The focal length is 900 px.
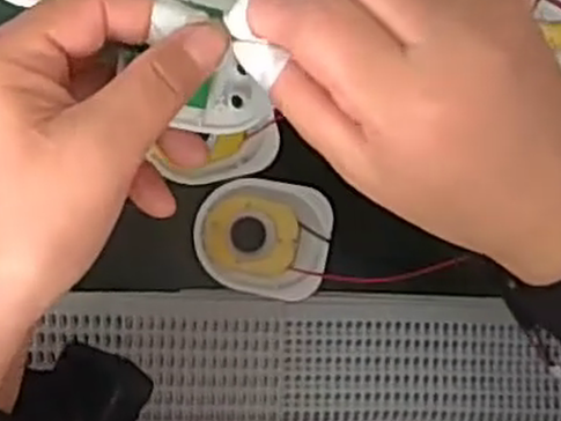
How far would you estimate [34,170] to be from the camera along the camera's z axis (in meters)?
0.257

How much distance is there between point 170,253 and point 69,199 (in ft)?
0.413

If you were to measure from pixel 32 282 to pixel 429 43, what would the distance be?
13.3cm

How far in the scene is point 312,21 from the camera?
0.255 metres

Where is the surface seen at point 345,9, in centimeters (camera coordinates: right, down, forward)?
(1.8, -5.7, 25.7)

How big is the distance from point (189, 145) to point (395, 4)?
93mm

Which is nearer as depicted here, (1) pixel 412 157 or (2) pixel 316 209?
(1) pixel 412 157

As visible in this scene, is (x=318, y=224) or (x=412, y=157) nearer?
(x=412, y=157)

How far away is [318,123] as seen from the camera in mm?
284

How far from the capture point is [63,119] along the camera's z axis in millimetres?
260

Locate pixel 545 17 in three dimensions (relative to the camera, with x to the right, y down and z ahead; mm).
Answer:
(118, -86, 408)

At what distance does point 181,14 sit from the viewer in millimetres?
290

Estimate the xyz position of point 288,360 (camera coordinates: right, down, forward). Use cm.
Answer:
(0.3, 6.5, 39.1)

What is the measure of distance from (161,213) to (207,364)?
0.327ft

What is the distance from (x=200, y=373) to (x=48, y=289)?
0.434ft

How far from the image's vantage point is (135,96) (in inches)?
10.37

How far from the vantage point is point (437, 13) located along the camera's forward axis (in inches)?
10.12

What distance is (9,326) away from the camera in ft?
0.871

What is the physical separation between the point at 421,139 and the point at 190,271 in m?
0.158

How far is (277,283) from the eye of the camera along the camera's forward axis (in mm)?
386
